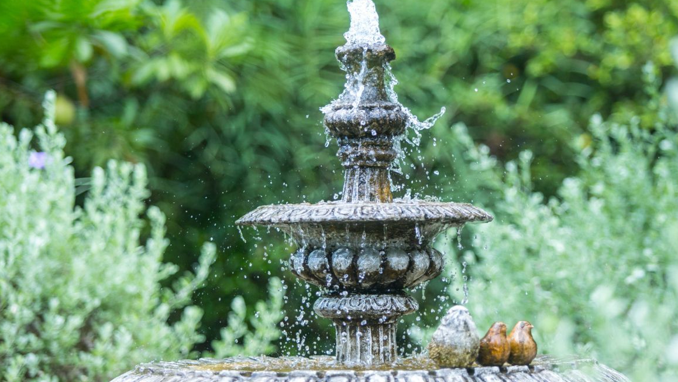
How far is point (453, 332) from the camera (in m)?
4.68
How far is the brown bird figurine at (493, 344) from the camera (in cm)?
482.0
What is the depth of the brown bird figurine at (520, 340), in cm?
487.5
